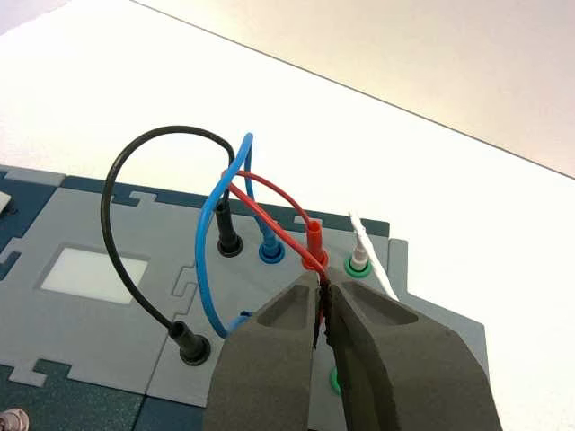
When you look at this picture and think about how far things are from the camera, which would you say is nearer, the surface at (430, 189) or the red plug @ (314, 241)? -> The red plug @ (314, 241).
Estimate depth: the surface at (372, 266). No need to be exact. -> 19 cm.
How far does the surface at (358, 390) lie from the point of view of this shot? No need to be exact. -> 10 cm.
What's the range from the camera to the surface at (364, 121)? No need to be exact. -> 38 cm.
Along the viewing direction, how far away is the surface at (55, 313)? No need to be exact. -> 19 cm.
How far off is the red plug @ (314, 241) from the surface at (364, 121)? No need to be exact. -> 24 cm.
